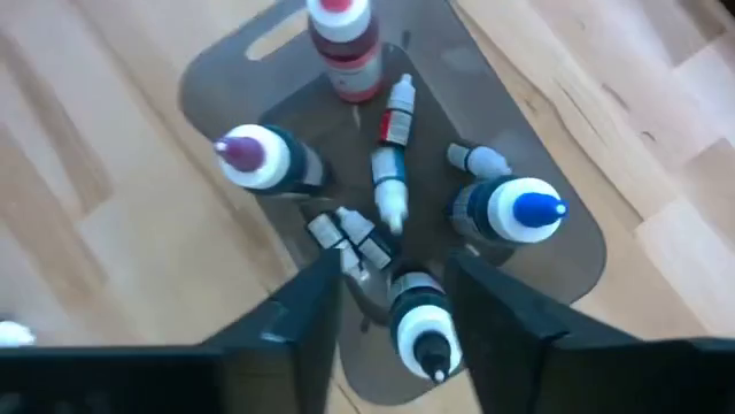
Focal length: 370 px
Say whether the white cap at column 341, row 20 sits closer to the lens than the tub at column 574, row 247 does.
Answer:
Yes
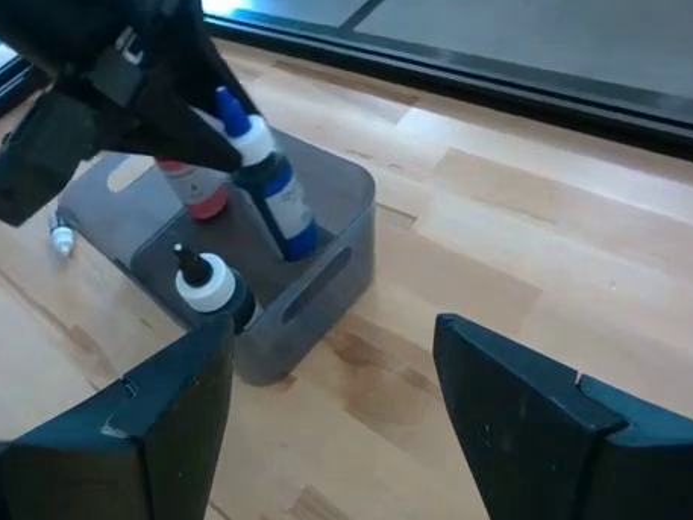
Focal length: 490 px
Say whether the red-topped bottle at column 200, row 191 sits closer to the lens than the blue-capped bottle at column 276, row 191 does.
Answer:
No
